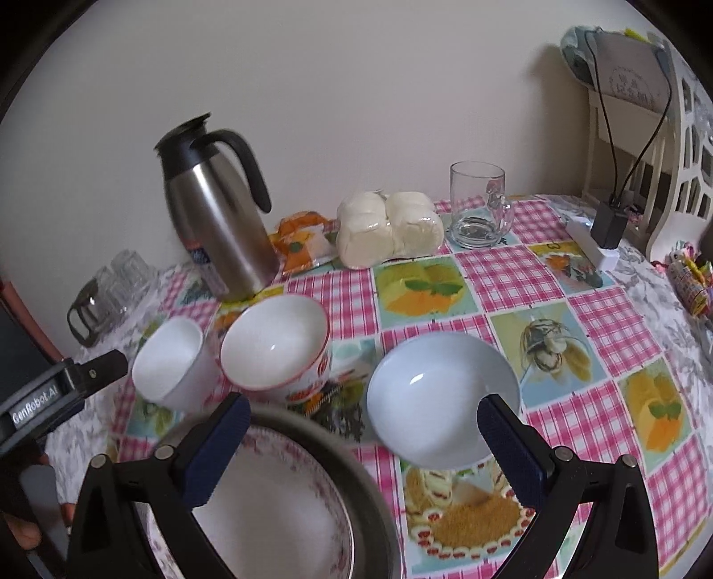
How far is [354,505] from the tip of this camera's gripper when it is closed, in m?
0.09

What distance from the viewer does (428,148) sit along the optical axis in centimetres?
44.0

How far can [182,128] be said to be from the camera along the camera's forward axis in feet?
0.74

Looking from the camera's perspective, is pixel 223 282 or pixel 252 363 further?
pixel 223 282

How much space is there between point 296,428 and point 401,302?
0.20 meters

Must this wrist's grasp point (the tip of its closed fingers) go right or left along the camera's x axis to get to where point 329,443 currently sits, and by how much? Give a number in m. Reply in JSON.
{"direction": "left", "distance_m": 0.023}

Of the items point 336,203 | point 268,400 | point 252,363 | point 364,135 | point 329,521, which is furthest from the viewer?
point 336,203

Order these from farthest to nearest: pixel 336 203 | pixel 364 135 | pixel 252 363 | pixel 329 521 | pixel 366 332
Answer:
1. pixel 336 203
2. pixel 364 135
3. pixel 366 332
4. pixel 252 363
5. pixel 329 521

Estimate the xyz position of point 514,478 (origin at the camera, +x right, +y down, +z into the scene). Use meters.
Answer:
(0.050, 0.054, 0.068)

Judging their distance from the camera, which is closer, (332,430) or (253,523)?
(253,523)

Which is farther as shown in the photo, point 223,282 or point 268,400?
point 223,282

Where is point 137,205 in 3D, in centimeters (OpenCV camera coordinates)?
(-51.0, -24.9, 43.3)

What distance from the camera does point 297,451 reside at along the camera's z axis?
173 mm

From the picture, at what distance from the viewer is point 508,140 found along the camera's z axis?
41.9cm

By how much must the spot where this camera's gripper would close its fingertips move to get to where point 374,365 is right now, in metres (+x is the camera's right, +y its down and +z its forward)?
(0.012, 0.016, 0.146)

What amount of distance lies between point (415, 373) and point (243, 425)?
0.16 metres

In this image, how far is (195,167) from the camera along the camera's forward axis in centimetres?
26.3

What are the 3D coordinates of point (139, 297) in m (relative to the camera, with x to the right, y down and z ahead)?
(-0.487, -0.037, 0.456)

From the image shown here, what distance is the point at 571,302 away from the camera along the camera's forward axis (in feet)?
0.89

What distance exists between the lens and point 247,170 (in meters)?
0.27

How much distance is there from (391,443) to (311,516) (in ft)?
0.27

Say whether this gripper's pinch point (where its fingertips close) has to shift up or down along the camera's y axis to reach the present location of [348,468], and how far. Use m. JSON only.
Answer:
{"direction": "down", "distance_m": 0.063}

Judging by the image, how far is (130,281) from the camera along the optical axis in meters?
0.44

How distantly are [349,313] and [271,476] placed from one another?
0.669 feet

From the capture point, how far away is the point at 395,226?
0.34 metres

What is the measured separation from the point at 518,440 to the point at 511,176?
0.59 meters

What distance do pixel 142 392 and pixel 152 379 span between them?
45 millimetres
